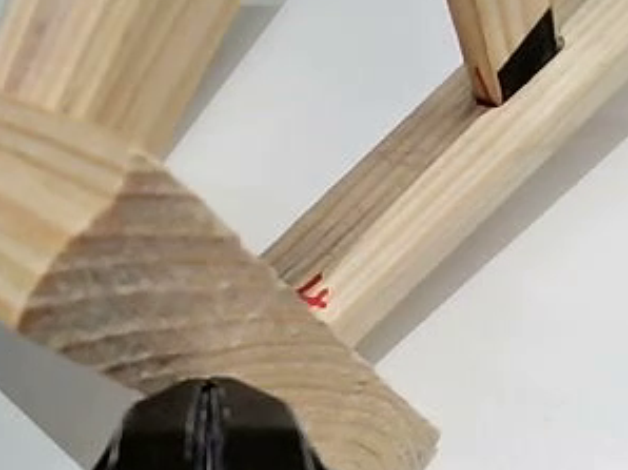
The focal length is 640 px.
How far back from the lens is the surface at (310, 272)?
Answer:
175 millimeters
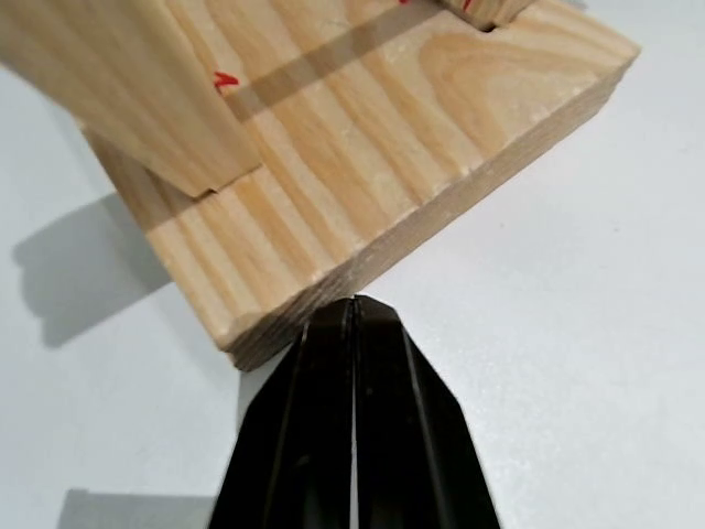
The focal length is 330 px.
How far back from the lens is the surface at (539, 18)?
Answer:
112 millimeters
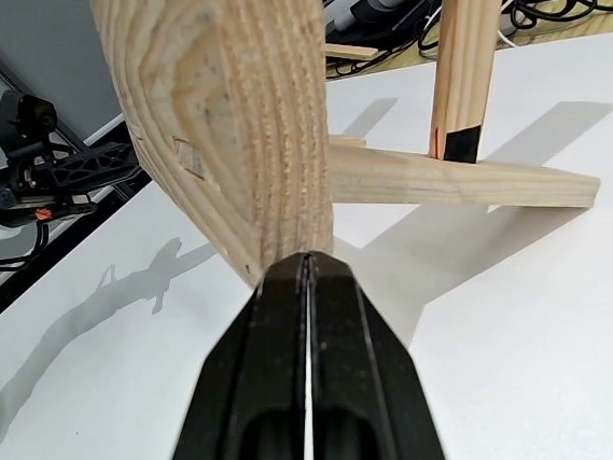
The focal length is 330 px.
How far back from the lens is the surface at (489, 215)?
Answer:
246 millimeters
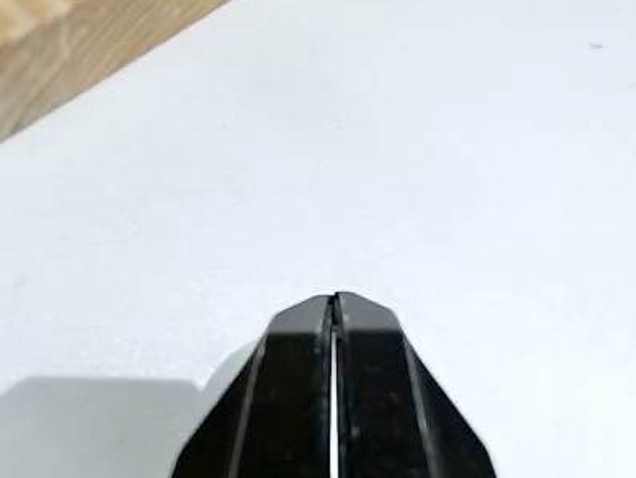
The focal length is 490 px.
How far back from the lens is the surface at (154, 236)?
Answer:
130 millimeters
